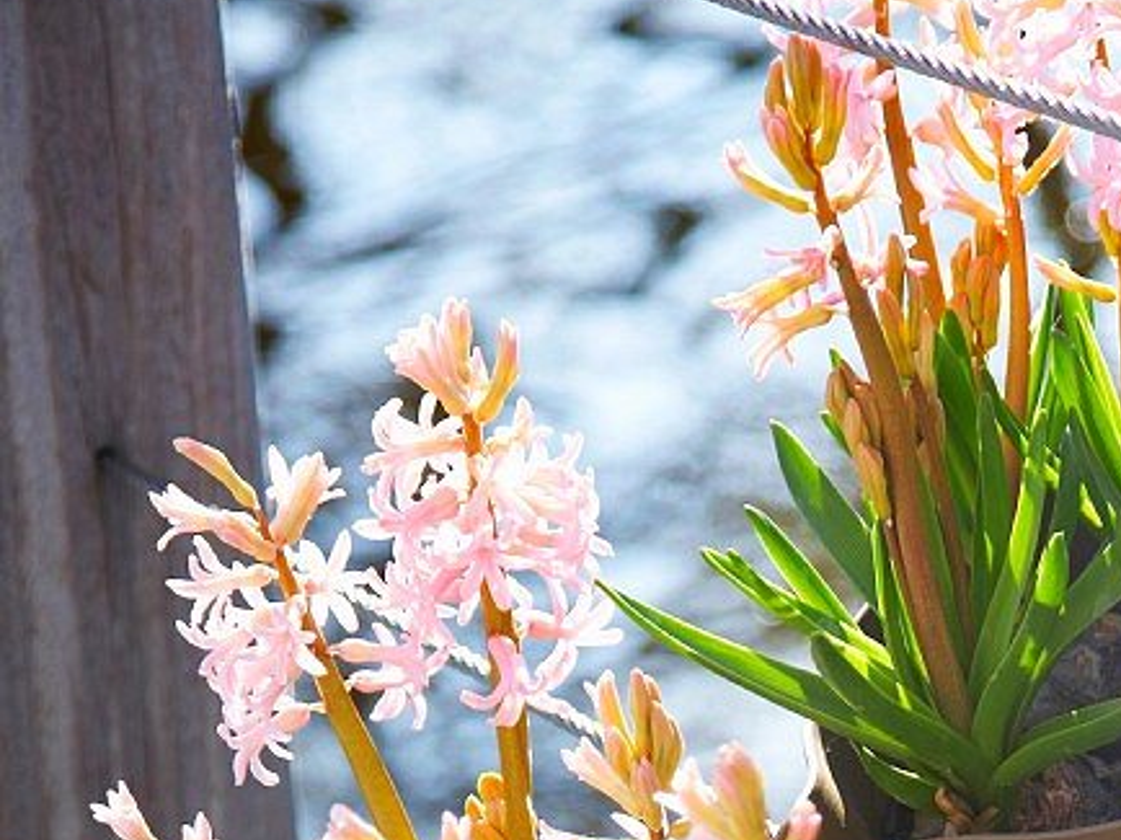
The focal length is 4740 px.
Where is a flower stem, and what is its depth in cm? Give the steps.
Position in the image: (902, 482)
Endpoints: (822, 192), (959, 722)
Apparent size = √((959 − 822)² + (722 − 192)²) = 547 px
True size ≈ 13.5 cm
Depth = focal length × true size ÷ apparent size = 4740 × 13.5 ÷ 547 = 117.0 cm
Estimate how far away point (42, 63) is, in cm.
156.9
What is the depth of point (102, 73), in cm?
158.3
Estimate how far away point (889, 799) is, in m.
1.243
